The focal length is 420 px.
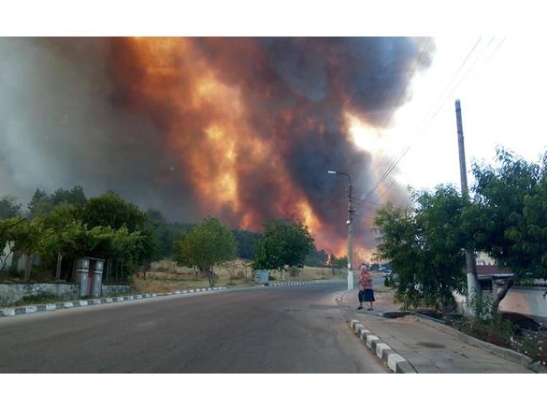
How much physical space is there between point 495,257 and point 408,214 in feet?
15.5

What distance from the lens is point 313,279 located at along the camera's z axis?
68645 mm

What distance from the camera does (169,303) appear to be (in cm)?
1833

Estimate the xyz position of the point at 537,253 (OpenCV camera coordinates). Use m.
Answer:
(5.31, 0.96, 8.56)

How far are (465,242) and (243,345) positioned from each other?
564cm

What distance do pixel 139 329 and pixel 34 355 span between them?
3.26 metres

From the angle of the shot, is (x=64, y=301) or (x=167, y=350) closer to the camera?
(x=167, y=350)

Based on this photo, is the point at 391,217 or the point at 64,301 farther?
the point at 64,301

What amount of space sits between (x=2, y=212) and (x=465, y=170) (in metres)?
70.8

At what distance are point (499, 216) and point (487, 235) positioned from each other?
49cm

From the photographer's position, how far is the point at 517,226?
8829 mm

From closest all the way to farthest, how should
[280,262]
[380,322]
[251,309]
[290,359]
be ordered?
[290,359] → [380,322] → [251,309] → [280,262]

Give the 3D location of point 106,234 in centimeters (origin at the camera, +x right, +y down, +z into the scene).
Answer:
(-872, 151, 2206)

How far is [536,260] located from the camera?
863 centimetres

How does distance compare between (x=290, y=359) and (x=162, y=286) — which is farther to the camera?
(x=162, y=286)

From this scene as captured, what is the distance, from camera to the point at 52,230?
18405 millimetres

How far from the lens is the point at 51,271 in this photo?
19.6 m

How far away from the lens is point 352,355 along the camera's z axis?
7.73m

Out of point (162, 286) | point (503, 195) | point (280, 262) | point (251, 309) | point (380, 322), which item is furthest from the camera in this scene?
point (280, 262)

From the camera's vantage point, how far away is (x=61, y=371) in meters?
5.94

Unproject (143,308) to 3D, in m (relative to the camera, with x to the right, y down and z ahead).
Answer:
(-4.90, 3.88, 15.97)

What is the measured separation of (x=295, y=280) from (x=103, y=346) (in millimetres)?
56231

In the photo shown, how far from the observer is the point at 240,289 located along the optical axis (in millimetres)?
34522
